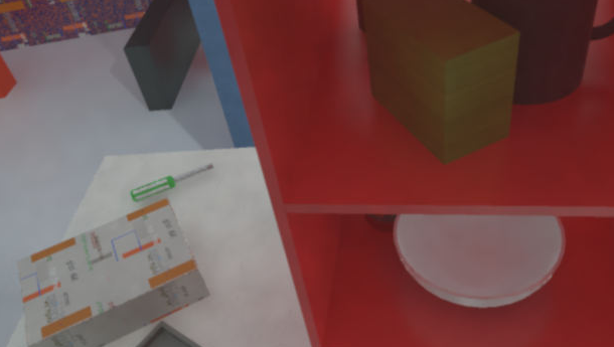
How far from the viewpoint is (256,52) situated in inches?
12.46

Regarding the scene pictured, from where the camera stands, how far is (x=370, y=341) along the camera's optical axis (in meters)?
0.488

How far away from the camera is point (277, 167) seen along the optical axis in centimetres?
35.7

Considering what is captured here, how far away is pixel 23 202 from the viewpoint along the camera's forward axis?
8.205 ft

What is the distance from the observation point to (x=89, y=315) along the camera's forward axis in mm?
717

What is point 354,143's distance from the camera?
1.330 ft

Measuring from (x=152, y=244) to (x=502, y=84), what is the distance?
22.34 inches

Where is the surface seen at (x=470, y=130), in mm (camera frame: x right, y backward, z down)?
(104, -366, -28)

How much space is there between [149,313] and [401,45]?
0.538 meters

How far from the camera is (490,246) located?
21.11 inches

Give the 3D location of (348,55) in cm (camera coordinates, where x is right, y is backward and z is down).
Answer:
(3.6, -49.2, -10.0)

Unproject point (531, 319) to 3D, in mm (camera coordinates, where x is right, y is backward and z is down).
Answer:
(189, -479, 122)

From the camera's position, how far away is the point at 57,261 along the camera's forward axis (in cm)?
79.5

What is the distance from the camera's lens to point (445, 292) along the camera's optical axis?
456 millimetres
